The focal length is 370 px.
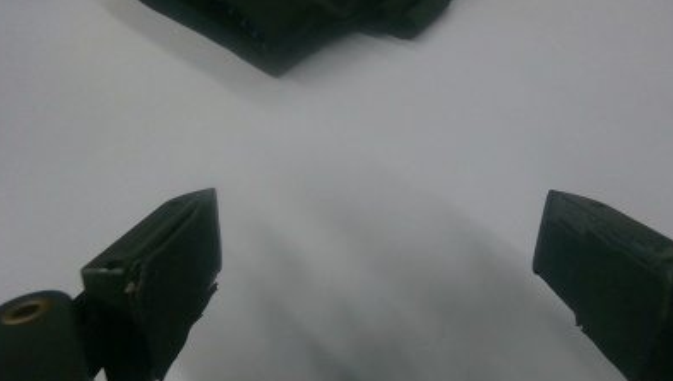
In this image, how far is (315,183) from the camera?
0.17 meters

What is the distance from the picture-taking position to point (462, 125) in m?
0.19

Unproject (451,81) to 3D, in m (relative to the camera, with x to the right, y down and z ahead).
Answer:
(0.064, -0.061, 0.204)

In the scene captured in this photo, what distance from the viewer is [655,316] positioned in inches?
2.41

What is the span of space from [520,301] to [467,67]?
5.29 inches

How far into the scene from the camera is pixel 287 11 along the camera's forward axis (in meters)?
0.19

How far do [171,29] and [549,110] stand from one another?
0.746 ft

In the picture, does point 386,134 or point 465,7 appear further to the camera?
point 465,7

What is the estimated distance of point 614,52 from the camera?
0.22m

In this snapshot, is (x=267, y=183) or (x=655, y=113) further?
(x=655, y=113)

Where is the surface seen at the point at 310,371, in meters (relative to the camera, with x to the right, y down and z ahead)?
(-0.009, 0.061, 0.125)

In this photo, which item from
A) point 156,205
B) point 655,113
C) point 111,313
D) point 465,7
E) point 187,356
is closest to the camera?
point 111,313

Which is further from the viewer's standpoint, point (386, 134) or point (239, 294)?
point (386, 134)

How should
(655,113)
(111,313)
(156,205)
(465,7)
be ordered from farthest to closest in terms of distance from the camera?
(465,7) → (655,113) → (156,205) → (111,313)

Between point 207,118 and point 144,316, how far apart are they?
0.14 m

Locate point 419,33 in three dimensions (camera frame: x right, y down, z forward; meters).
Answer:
(0.051, -0.098, 0.229)

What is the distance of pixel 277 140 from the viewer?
0.18 m

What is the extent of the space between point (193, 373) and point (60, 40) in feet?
0.73

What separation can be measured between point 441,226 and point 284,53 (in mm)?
120

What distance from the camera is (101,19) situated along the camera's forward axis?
0.793 feet

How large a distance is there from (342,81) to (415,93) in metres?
0.04

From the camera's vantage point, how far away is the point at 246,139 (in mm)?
183

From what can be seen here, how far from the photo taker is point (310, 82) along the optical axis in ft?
0.67
